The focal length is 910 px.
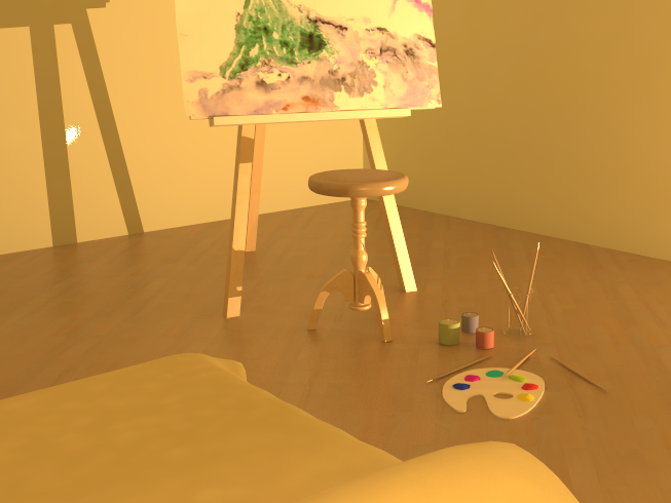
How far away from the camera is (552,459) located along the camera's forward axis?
2.24 m

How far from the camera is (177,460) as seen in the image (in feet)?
4.48

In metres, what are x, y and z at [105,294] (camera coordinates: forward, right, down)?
(3.78, -0.93, 0.17)

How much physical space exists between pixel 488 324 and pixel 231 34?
4.66 ft

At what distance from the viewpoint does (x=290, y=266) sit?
13.6ft

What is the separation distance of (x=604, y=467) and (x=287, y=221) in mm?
3168

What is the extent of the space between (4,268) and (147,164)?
3.19 feet

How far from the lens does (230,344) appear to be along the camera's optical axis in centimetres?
314

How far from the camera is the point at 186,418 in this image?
151 cm

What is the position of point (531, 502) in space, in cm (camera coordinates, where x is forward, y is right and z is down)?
(119, 26, 33)

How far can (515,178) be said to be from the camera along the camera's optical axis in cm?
477

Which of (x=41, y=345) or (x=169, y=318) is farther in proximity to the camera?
(x=169, y=318)

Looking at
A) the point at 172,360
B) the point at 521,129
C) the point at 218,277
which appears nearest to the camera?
the point at 172,360

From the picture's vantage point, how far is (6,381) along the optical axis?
2.87 m

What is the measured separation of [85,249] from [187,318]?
1334 millimetres

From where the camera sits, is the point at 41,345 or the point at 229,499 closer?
the point at 229,499

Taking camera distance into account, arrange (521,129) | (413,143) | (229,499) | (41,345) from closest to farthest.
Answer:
(229,499)
(41,345)
(521,129)
(413,143)

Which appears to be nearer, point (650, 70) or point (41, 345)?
point (41, 345)

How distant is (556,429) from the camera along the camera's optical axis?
241 cm

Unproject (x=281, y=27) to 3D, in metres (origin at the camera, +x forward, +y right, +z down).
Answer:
(3.42, -0.21, -0.85)

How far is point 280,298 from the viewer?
3665 mm

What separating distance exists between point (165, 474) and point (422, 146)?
4.16 m

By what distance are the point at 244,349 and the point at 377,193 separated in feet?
2.25
